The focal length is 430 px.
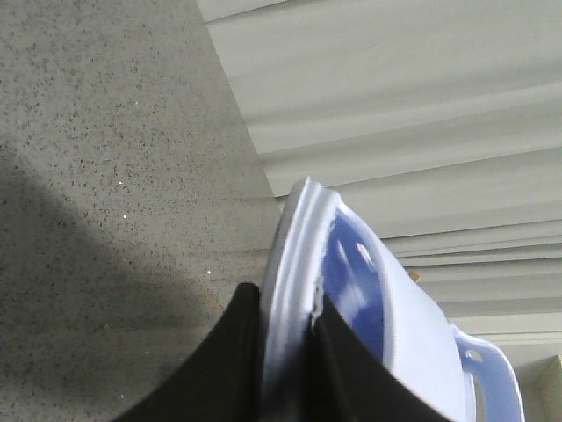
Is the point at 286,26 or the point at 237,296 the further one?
the point at 286,26

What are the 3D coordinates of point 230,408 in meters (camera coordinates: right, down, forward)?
(-0.007, 0.031, 0.063)

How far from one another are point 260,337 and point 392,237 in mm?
926

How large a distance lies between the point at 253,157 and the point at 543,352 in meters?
1.242

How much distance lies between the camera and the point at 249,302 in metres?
0.099

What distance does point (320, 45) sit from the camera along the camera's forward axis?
0.603 meters

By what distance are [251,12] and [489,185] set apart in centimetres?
54.5

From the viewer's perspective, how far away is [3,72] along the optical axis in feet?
0.822

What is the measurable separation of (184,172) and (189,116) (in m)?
0.072

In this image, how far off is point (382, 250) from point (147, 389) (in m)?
0.286

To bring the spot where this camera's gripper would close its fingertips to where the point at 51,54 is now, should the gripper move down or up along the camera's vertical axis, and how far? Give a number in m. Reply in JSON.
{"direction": "up", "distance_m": 0.125}

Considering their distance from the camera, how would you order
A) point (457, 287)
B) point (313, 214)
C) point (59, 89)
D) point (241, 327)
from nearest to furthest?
point (241, 327), point (313, 214), point (59, 89), point (457, 287)

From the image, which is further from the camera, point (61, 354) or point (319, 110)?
point (319, 110)

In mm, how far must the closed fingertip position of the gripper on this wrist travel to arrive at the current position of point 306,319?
23

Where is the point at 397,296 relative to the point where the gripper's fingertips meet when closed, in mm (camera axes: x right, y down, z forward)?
(39, 2, 30)

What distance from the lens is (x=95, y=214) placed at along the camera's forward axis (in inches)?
12.49

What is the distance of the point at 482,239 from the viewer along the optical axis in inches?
37.87

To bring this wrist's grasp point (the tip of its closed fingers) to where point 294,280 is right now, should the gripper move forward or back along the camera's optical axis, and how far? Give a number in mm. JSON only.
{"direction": "back", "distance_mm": 18}

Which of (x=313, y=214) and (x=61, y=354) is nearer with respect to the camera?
(x=313, y=214)

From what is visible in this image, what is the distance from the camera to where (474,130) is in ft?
2.350

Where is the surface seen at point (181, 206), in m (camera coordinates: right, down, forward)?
(-0.106, 0.014, 0.455)

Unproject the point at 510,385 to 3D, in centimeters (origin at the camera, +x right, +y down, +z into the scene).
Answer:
(12.8, 10.7, 24.4)

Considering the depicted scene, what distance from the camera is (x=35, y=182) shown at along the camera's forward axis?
0.871 ft

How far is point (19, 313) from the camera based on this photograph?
0.244 metres

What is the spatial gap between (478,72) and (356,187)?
0.309m

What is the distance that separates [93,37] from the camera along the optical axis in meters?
0.337

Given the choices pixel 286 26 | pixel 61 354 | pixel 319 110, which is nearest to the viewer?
pixel 61 354
